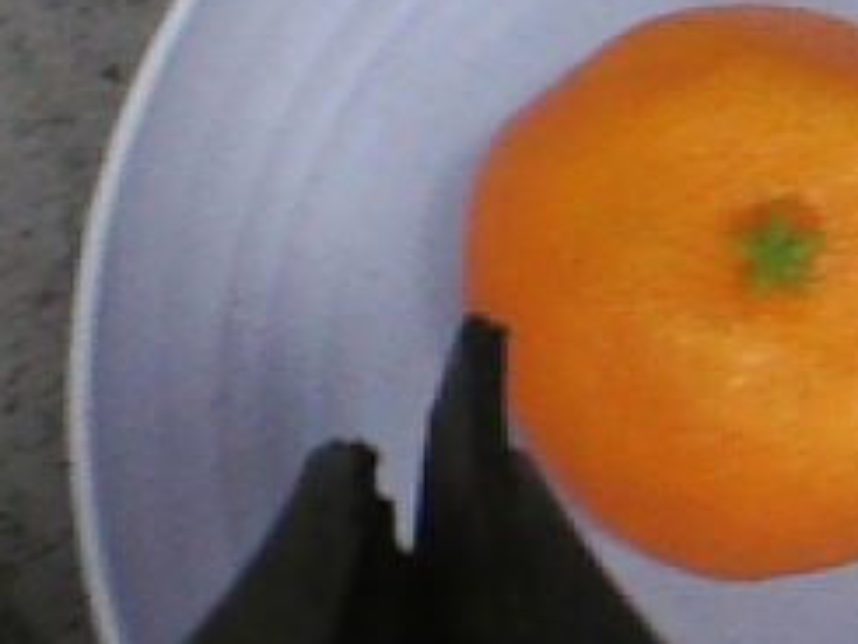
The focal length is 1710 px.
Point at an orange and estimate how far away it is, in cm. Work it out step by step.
Pixel: (765, 232)
Opposite edges: (763, 5), (763, 575)
Size in pixels = 575 - 5 = 570 px
Physical size ~ 6.9 cm
Depth = focal length * physical size / size in pixels = 1710 * 6.9 / 570 = 20.7 cm
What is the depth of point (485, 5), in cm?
25.9
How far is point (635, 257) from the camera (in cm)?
19.7
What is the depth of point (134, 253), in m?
0.231
